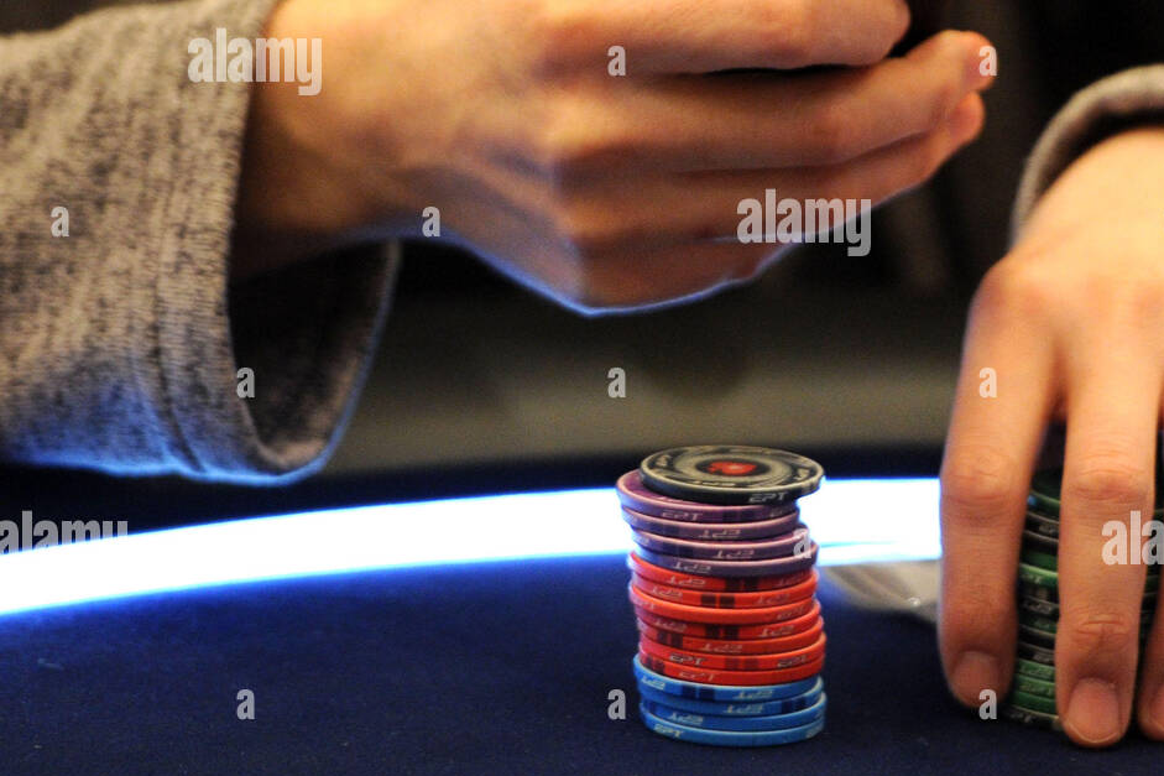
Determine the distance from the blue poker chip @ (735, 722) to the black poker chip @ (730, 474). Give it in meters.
Looks like 0.062 m.
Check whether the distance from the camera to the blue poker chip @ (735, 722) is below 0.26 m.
No.
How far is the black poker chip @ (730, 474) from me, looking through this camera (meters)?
Estimated at 0.534 m.
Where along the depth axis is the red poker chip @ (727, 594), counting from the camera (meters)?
It's roughly 0.518 m from the lens.
